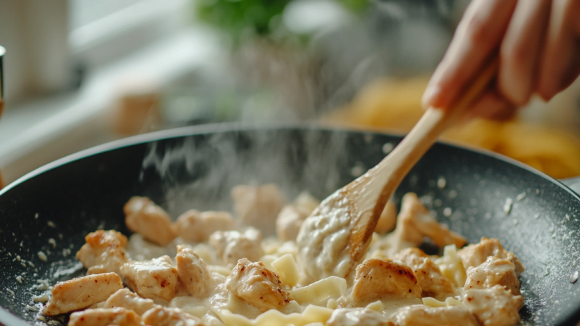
Input: In this picture, how far from the camera is the wooden spoon seen at 372,193?
Output: roughly 466 millimeters
